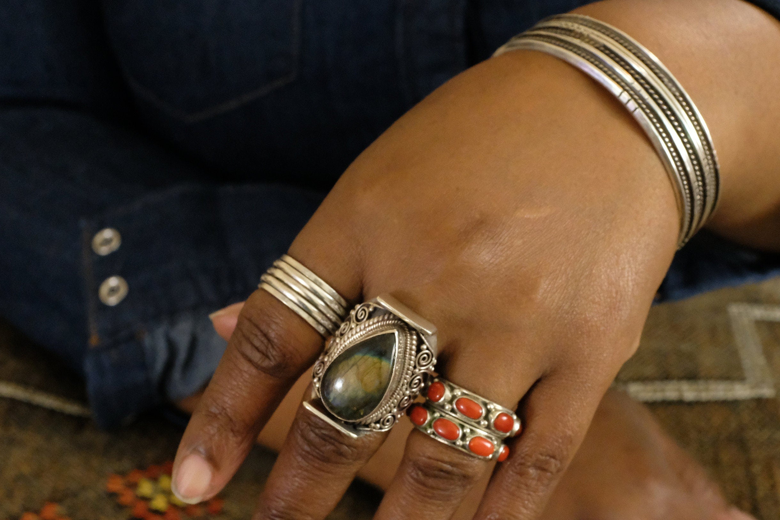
Q: Is the silver ring near [372, 367]'s width under 5.4cm?
(A) Yes
(B) No
A: (A) Yes
